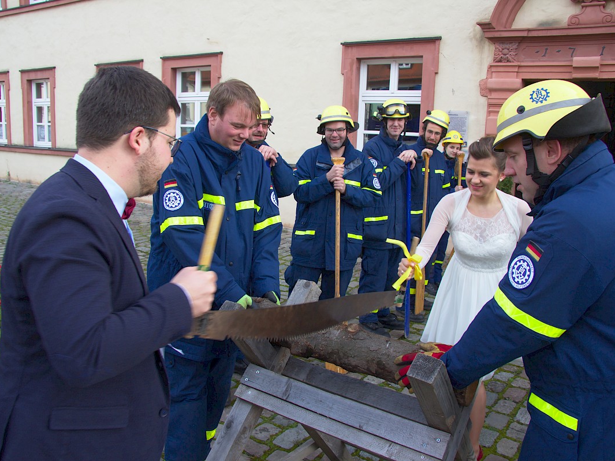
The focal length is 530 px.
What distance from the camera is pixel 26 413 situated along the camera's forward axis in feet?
4.75

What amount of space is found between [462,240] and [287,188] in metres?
1.49

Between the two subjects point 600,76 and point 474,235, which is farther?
point 600,76

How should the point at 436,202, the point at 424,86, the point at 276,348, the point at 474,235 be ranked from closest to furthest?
the point at 276,348
the point at 474,235
the point at 436,202
the point at 424,86

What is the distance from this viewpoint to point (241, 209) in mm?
2948

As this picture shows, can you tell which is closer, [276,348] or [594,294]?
[594,294]

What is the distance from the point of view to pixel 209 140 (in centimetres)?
283

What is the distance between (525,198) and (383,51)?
25.1ft

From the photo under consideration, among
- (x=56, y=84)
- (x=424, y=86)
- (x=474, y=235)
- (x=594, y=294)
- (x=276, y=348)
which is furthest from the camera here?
(x=56, y=84)

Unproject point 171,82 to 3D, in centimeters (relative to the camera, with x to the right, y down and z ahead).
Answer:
(-317, -343, 1238)

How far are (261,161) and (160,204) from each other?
2.32ft

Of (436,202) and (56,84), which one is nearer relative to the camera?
(436,202)

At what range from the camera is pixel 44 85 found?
16150 mm

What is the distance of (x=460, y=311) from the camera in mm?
3495

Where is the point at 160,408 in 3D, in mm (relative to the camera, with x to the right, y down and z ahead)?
(-468, 567, 1695)

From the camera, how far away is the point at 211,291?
155 centimetres

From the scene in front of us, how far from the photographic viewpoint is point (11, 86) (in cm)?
1640

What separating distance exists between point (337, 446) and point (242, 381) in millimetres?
970

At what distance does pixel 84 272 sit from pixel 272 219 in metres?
1.89

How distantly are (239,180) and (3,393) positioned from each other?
1.72 meters

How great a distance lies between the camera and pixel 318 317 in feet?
7.61

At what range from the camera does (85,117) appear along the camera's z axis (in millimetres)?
1556

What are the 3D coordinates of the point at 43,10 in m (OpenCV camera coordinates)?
(-7.57, -6.29, 15.24)
